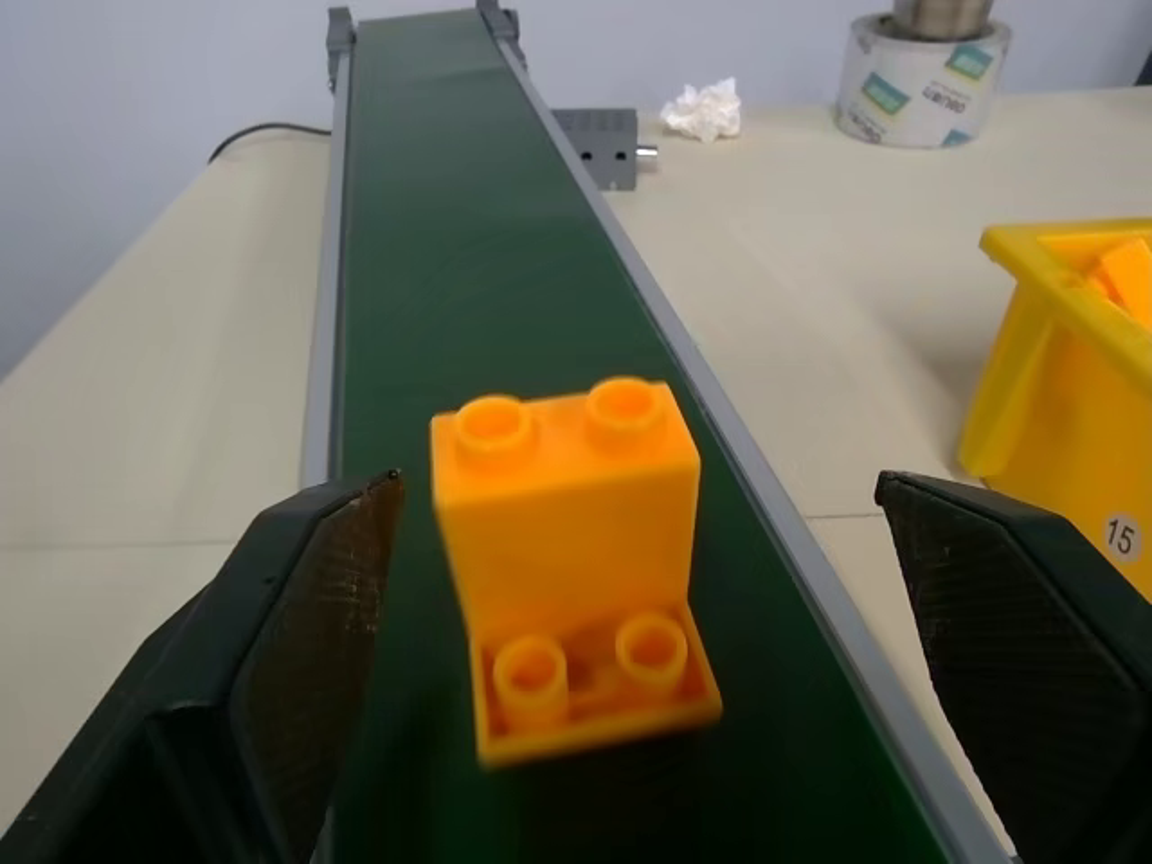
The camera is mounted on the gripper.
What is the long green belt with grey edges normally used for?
Carrying items along

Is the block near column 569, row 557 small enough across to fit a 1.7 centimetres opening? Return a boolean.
false

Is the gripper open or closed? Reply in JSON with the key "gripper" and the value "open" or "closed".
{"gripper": "open"}

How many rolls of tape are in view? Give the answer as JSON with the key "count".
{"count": 1}

